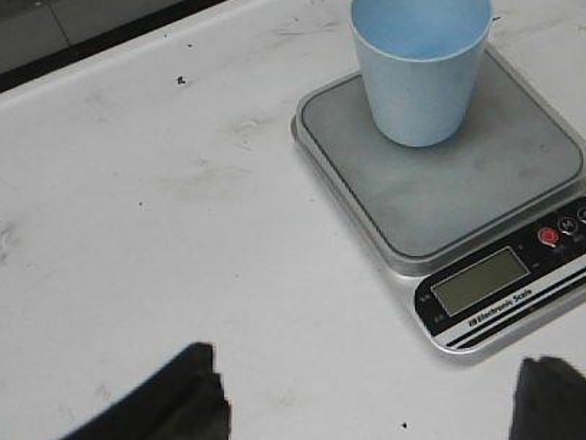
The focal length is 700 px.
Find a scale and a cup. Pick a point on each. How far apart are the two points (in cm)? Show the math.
Scale: pixel (493, 226), depth ≈ 39.9 cm
Cup: pixel (420, 15), depth ≈ 40.3 cm
Difference across the image ≈ 12.7 cm
Depth difference = 40.3 - 39.9 = 0.4 cm
Total distance = √(difference across the image² + depth difference²) = √(12.7² + 0.4²) = 12.7 cm
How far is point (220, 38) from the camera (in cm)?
53.5
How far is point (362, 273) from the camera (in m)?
0.424
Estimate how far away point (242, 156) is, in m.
0.474
